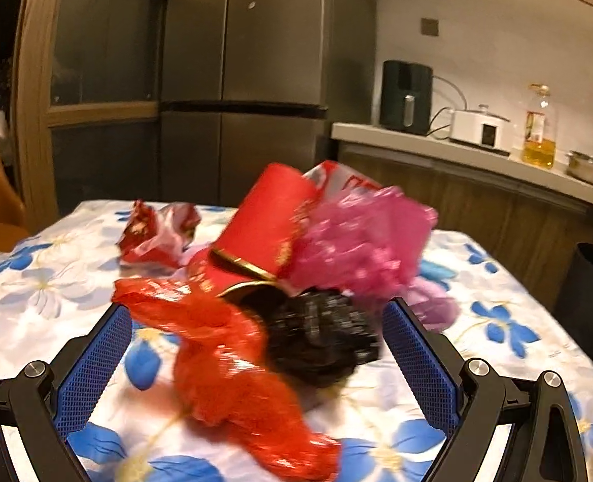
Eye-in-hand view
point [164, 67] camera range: 104.3 centimetres
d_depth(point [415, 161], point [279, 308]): 68.9 centimetres
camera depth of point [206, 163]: 108.9 centimetres
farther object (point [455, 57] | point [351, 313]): point [455, 57]
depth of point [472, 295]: 35.1 centimetres
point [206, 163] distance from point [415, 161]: 73.4 centimetres
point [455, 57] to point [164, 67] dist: 132.2 centimetres
